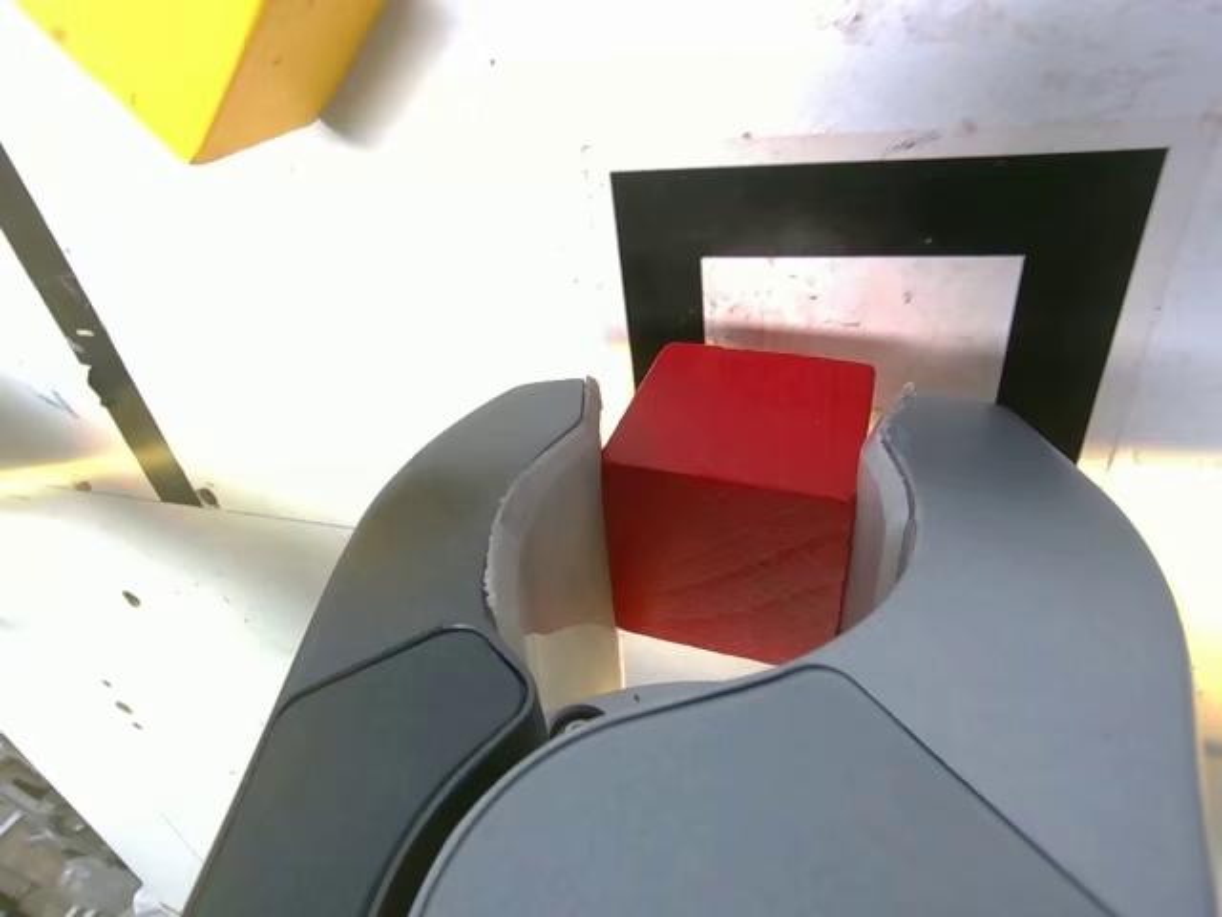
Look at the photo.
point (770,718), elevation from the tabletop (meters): 0.113
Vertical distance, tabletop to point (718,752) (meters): 0.117
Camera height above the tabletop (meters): 0.151
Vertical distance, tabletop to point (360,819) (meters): 0.128
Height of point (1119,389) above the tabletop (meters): 0.000
